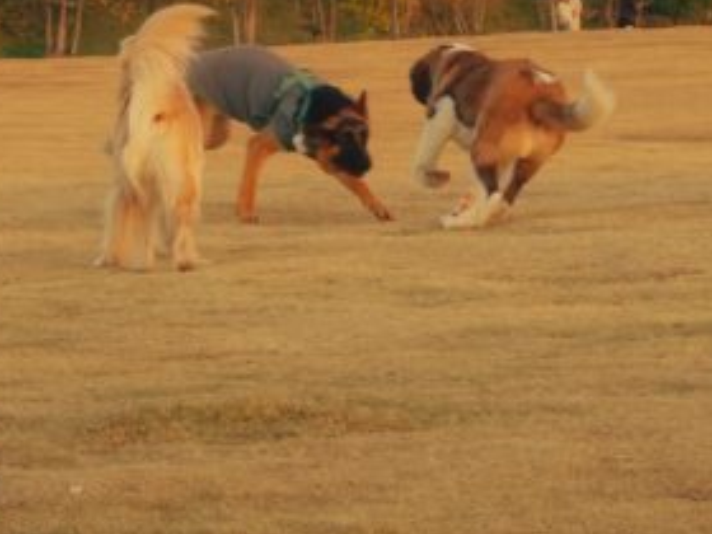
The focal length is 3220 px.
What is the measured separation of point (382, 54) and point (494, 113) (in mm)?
21809

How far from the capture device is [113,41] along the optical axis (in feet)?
176

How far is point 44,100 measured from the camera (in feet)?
109

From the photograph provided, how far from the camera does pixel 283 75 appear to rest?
668 inches

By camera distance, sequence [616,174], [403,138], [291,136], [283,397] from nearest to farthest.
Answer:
[283,397] → [291,136] → [616,174] → [403,138]

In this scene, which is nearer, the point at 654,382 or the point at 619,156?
the point at 654,382

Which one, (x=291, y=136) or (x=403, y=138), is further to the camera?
(x=403, y=138)

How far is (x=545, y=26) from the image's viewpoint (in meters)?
53.1

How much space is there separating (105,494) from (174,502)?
0.23 m

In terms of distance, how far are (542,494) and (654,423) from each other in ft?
4.10

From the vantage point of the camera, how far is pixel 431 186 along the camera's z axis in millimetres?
17226

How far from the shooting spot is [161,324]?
12.7 metres

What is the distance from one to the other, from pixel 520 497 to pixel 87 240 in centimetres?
839

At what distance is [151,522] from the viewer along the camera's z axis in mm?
8216

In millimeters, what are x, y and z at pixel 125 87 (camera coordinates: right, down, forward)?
(-1018, -793, 14246)

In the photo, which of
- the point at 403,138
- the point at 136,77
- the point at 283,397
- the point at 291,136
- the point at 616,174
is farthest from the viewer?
the point at 403,138

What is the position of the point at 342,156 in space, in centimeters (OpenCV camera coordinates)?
(-7, -58, 1696)

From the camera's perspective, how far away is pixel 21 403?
10498 millimetres

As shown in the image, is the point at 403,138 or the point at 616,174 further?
the point at 403,138

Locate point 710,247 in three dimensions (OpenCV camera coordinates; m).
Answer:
(1.63, -0.09, 14.76)

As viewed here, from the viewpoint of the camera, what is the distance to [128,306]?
13.3m

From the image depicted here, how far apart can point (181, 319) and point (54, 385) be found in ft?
6.33

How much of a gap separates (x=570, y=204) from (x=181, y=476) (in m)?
9.63
